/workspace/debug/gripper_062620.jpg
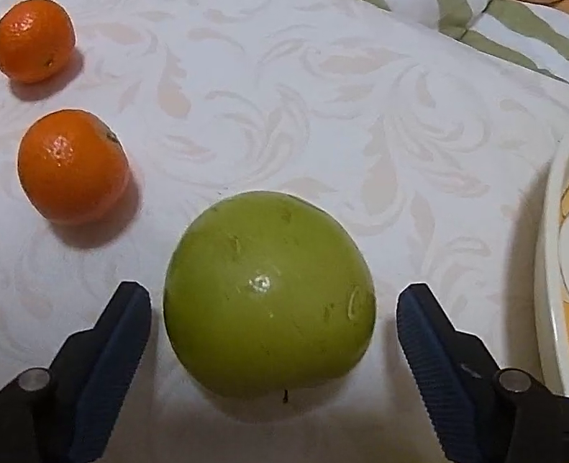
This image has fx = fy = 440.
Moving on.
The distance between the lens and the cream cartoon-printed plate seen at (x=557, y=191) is 130mm.
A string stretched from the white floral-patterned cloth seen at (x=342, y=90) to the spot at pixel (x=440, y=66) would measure 57mm.
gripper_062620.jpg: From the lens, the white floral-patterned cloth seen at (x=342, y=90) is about 178mm away.
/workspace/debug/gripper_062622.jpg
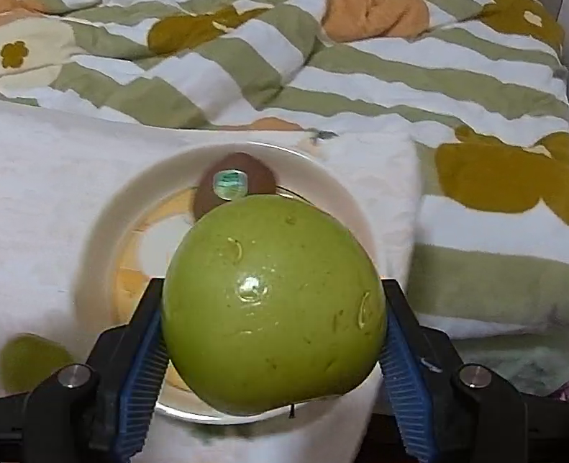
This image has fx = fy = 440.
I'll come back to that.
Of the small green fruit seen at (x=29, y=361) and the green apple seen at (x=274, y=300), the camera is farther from the small green fruit.
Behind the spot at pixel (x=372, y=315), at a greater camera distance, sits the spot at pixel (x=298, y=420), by 148mm.
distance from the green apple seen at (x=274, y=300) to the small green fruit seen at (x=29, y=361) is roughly 201mm
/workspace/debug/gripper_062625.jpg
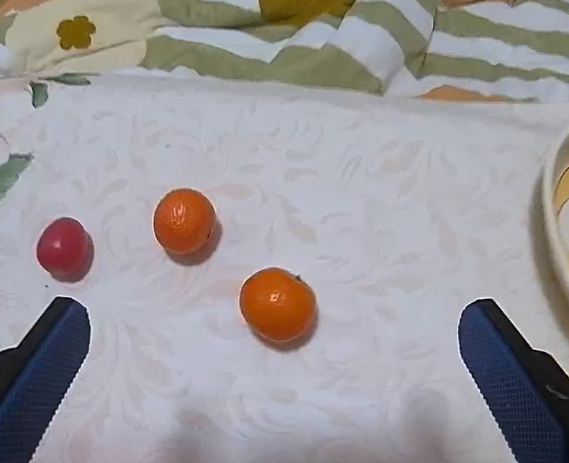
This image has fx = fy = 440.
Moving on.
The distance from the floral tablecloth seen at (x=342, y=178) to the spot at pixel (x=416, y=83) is 363mm.
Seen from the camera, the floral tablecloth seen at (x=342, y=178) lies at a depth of 272mm.
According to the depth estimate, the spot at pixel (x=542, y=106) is 326mm from the camera.
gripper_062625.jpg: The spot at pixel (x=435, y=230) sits 254mm from the camera.
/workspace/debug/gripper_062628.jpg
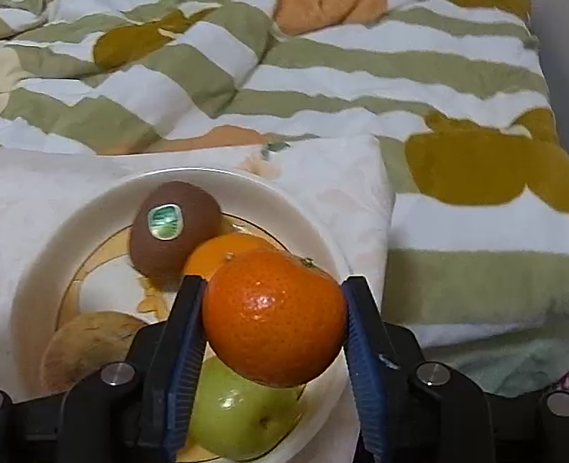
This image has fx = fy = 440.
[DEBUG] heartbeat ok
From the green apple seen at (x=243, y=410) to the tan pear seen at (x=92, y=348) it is 73mm.
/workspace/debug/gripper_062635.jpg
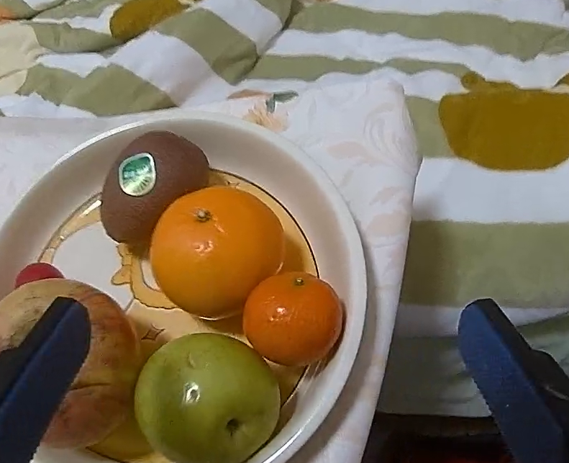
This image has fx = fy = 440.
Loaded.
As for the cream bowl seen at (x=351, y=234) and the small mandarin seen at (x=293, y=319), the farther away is the cream bowl.
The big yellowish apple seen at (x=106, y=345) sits 151mm from the camera.
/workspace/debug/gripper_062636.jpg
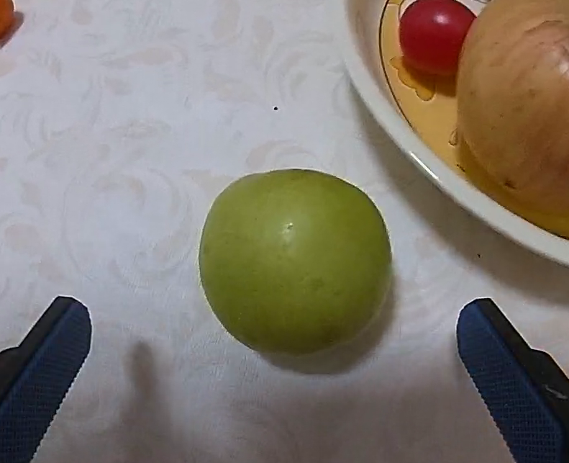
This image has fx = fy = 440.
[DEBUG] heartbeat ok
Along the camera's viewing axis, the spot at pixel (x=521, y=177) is 108mm out.
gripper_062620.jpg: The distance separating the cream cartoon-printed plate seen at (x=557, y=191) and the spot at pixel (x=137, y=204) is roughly 145mm.
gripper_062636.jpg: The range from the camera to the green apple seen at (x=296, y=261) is 98mm.
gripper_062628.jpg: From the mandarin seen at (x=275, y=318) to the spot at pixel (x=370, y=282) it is 165mm.
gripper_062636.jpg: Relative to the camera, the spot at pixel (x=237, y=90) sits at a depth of 172mm.
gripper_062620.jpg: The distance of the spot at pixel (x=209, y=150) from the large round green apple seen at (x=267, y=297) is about 83mm.
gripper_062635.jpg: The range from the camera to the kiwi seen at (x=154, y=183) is 198mm.
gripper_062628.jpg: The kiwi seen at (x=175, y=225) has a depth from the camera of 242mm.
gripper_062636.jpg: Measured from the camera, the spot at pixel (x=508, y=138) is 103mm away.
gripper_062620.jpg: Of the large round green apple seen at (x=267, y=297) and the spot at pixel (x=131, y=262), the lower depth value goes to the large round green apple seen at (x=267, y=297).
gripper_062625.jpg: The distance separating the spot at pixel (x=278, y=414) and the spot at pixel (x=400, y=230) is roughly 124mm.
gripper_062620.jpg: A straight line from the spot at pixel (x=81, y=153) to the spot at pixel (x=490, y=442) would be 122mm long.
